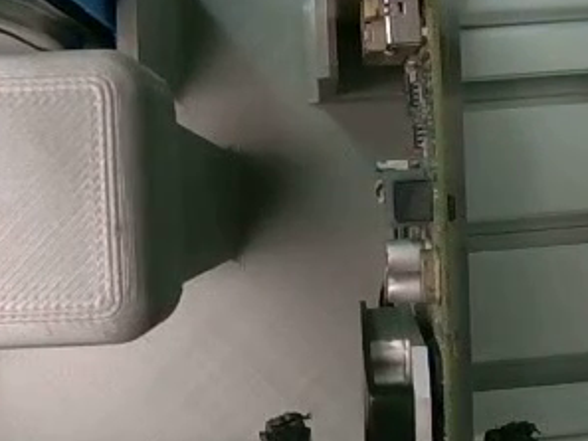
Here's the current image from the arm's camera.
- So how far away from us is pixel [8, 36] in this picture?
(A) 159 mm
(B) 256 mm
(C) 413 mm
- (A) 159 mm
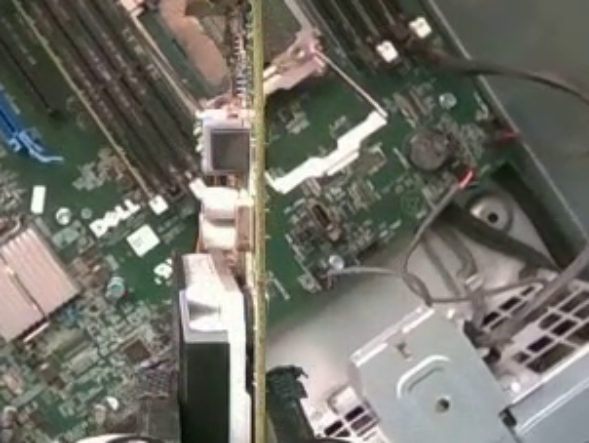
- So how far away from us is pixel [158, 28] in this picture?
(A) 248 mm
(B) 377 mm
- (B) 377 mm
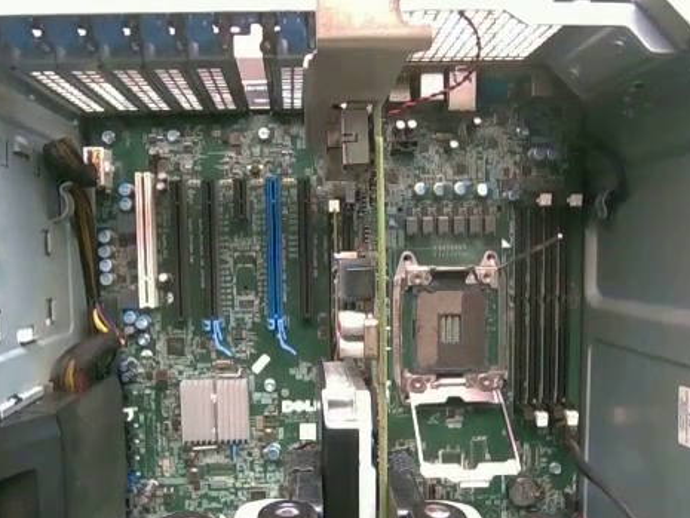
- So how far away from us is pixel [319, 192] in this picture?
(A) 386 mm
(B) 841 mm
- (A) 386 mm
